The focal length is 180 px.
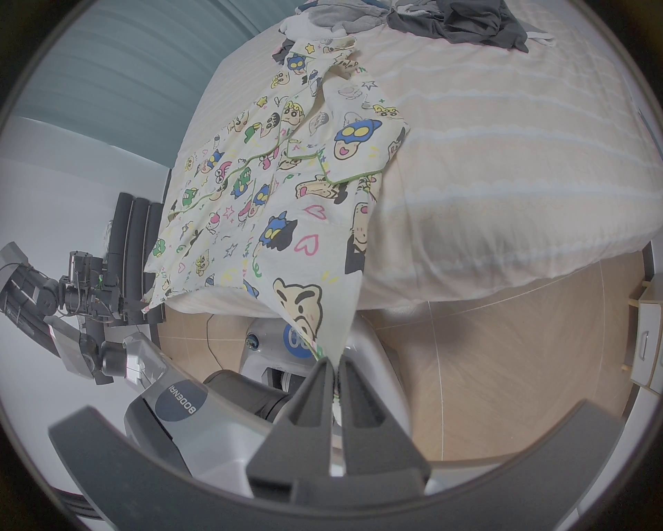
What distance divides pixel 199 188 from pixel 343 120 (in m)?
0.318

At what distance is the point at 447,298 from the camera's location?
19.9cm

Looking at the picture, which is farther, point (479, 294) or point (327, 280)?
point (479, 294)

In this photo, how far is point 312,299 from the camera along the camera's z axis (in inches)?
4.54

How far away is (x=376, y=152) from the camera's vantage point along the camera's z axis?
15.8 centimetres

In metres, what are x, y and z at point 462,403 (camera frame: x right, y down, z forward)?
(0.447, 0.469, 0.427)

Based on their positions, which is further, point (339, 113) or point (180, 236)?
point (180, 236)

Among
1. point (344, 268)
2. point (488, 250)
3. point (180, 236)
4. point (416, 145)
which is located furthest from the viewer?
point (180, 236)

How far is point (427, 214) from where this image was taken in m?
0.163

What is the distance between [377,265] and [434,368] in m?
0.537

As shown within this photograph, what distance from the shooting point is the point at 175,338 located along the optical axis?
1133 millimetres

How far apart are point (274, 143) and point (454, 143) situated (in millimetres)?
249

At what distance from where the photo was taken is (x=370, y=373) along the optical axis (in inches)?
13.41

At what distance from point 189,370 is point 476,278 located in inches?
68.55

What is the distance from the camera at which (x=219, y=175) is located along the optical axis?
0.282 meters

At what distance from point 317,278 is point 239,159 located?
294 millimetres

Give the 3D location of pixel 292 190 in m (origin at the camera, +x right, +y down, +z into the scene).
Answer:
(-0.040, -0.077, 0.174)

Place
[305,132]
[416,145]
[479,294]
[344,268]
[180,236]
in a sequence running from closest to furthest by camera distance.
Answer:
1. [344,268]
2. [416,145]
3. [479,294]
4. [305,132]
5. [180,236]

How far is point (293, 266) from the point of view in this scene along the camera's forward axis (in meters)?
0.132

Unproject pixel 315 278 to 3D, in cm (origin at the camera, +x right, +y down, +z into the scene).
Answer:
(-1.0, 0.9, 12.2)

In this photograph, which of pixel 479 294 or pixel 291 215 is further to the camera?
pixel 479 294

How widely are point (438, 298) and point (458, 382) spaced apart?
0.516m

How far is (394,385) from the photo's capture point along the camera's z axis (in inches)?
13.62
